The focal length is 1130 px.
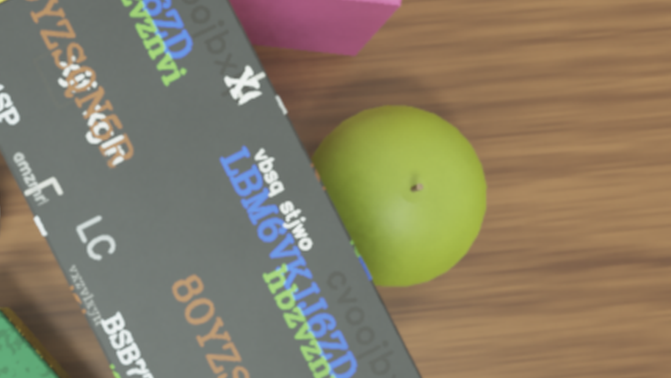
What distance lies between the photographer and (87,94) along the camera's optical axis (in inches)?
10.85

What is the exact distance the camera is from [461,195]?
1.422 ft

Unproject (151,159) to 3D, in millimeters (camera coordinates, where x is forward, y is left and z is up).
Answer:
(277, 46, 7)

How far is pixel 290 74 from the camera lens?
490 mm

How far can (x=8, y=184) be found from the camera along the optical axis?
0.47 metres

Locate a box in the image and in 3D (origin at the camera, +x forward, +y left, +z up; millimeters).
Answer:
(212, 268), at (277, 30, -20)

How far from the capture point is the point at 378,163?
0.43 meters

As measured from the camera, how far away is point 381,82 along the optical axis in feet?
1.63

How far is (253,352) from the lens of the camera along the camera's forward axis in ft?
0.91

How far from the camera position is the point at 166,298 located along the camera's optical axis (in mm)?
275
